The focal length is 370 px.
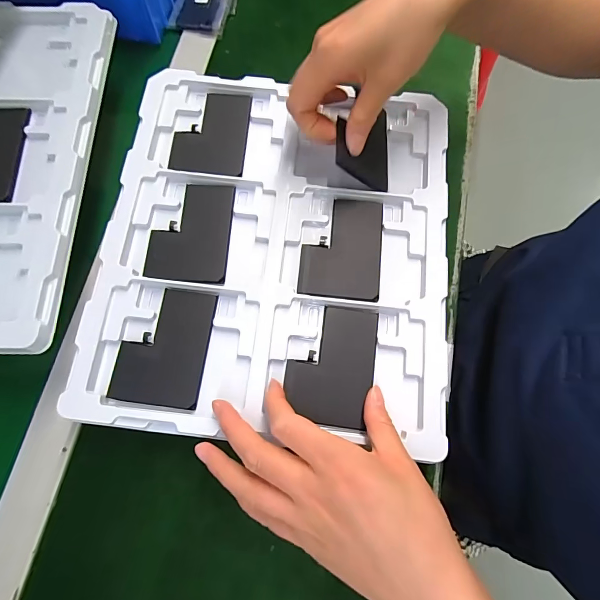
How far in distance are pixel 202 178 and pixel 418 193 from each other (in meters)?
0.19

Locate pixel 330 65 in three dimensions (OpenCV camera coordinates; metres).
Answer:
(0.020, -0.159, 0.250)

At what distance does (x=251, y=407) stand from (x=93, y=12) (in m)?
0.38

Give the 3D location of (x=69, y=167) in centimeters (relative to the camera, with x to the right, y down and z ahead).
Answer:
(-18.3, -10.4, 29.3)

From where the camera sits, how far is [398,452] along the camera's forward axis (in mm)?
239

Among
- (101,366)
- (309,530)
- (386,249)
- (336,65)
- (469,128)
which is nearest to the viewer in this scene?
(309,530)

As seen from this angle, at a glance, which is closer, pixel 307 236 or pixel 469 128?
pixel 307 236

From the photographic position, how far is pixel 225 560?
10.94 inches

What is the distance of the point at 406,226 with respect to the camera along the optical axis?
31.8cm

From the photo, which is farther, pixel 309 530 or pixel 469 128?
pixel 469 128

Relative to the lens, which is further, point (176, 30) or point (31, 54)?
point (176, 30)

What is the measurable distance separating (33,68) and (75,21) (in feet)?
0.19

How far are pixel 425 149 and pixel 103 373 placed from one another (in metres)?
0.33

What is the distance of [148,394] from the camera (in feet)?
0.91

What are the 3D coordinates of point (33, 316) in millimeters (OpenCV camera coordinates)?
(-185, 12, 257)

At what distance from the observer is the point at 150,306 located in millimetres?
296

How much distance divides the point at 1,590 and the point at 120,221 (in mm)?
287

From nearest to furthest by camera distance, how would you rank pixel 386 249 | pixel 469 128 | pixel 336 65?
1. pixel 336 65
2. pixel 386 249
3. pixel 469 128

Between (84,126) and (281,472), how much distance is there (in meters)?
0.31

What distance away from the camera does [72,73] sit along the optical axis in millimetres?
325

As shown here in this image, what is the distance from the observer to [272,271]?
0.989 ft

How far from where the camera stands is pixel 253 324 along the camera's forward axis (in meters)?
0.29

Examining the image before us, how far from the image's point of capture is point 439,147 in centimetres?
33.6
